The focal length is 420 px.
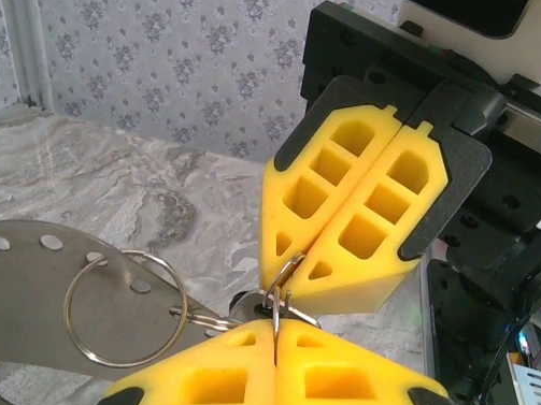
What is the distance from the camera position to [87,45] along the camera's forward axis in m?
0.744

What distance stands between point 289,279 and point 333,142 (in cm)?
4.2

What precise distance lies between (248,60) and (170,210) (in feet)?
0.958

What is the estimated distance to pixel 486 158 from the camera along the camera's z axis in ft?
0.384

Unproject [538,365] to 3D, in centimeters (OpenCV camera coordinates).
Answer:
(27.3, 16.7, 43.4)

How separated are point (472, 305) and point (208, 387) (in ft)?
1.291

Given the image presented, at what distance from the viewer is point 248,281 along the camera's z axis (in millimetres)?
472

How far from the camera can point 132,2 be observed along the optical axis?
0.683m

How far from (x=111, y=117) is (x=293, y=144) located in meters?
0.771

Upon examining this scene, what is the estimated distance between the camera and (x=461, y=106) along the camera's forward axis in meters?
0.123

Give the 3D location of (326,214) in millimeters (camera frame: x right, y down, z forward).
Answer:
(16, 3, 118)

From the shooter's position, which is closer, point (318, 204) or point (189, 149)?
point (318, 204)

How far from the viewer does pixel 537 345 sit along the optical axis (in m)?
0.455

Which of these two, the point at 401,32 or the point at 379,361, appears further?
the point at 401,32

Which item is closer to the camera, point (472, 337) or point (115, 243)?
point (472, 337)

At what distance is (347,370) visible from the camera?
7.2cm

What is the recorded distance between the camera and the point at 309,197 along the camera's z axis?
0.410 feet

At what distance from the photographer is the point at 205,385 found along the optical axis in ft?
0.240

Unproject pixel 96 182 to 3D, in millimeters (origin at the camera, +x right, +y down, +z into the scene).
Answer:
(-244, -29, 586)

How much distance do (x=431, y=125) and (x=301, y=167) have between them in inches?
1.56

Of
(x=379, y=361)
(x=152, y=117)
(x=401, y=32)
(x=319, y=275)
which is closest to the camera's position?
(x=379, y=361)

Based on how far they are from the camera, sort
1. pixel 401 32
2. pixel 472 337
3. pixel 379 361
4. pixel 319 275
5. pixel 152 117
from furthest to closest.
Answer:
pixel 152 117
pixel 472 337
pixel 401 32
pixel 319 275
pixel 379 361

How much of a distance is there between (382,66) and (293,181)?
53mm
